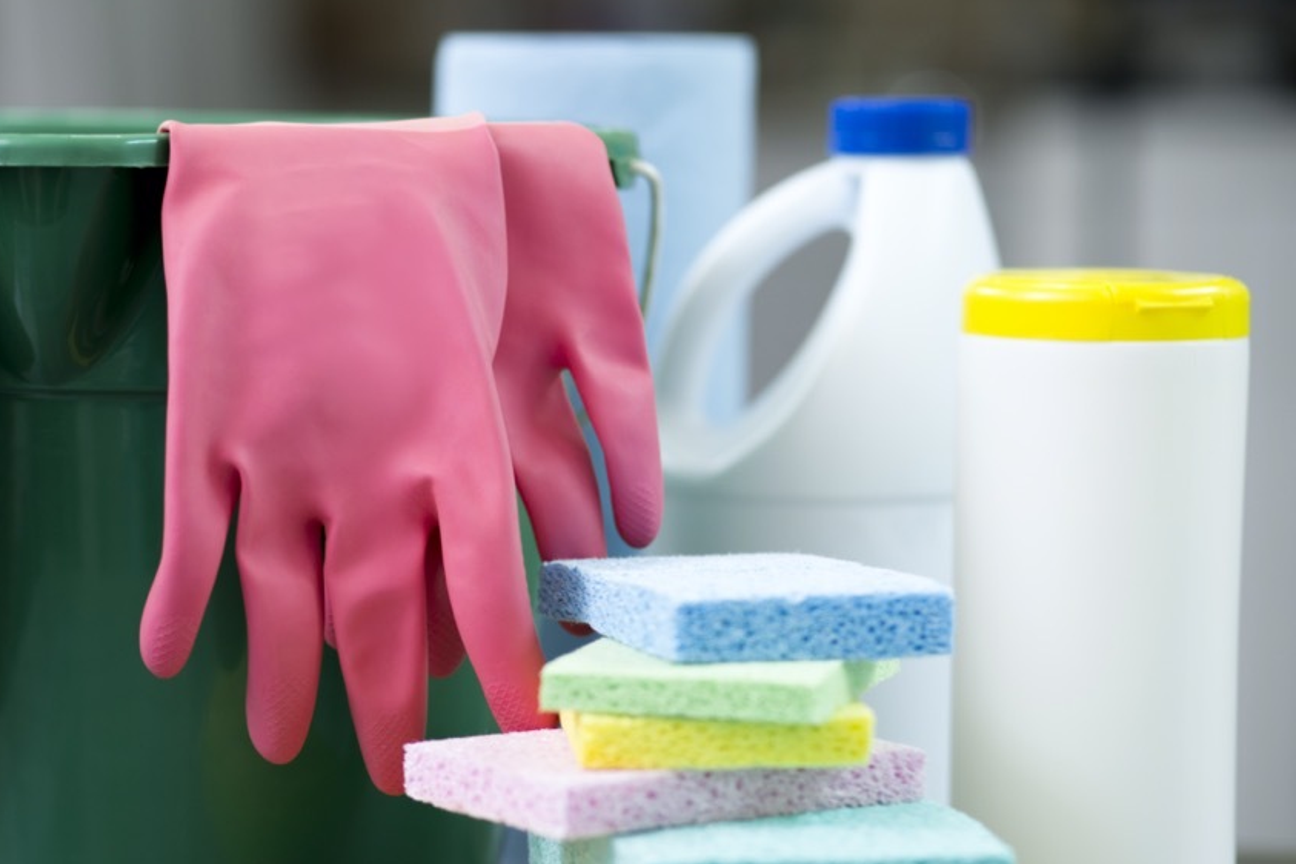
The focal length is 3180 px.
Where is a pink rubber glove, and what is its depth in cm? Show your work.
Location: (338, 422)
Edges: (322, 128), (389, 792)
Size in pixels = sqrt((389 - 322)**2 + (792 - 128)**2) = 667 px
Real size ~ 18.1 cm
Depth = focal length * real size / size in pixels = 3180 * 18.1 / 667 = 86.3 cm
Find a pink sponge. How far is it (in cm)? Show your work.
Location: (641, 794)
Edges: (405, 783), (921, 789)
Size in pixels = sqrt((921 - 405)**2 + (789 - 783)**2) = 516 px
Real size ~ 13.2 cm
Depth = focal length * real size / size in pixels = 3180 * 13.2 / 516 = 81.3 cm
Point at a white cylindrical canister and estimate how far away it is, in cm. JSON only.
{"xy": [1103, 626], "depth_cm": 87.9}
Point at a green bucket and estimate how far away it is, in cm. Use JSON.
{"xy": [43, 631], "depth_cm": 91.0}
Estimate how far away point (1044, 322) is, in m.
0.875
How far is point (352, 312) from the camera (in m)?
0.859
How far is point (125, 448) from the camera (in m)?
0.898
